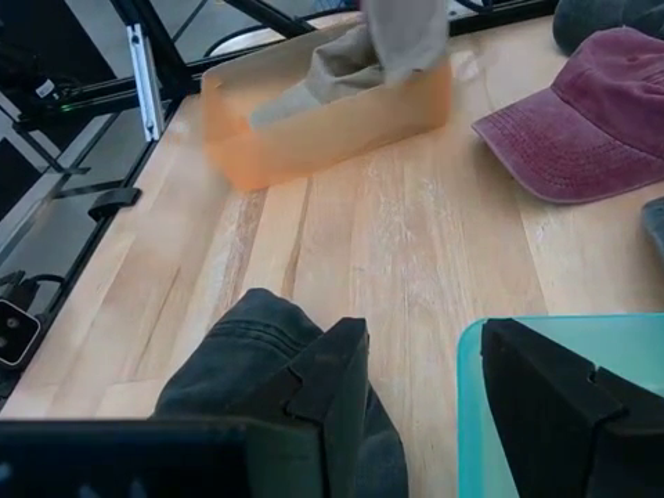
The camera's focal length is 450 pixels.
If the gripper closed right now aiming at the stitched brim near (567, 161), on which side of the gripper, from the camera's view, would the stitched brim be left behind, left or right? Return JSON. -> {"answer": "right"}
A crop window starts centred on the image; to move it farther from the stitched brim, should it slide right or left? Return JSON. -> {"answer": "left"}
